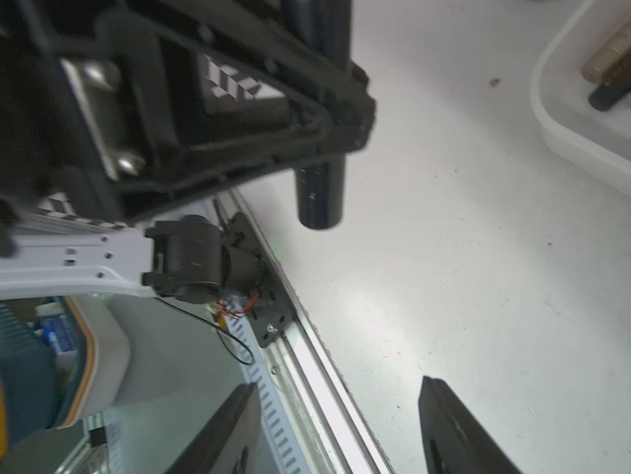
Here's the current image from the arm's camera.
For the TCP to aim directly at the dark lipstick near x=317, y=199, the required in-plane correction is 5 mm to the left and 47 mm up.
In the plane normal to the approach direction, the tool must move to align with the storage box near x=556, y=137 by 172 mm to the right and 48 mm up.
The fingertips would come level with the dark lipstick near x=317, y=199 after a forward move of 43 mm.
To be level with the storage box near x=556, y=137, the gripper must still advance 160 mm.
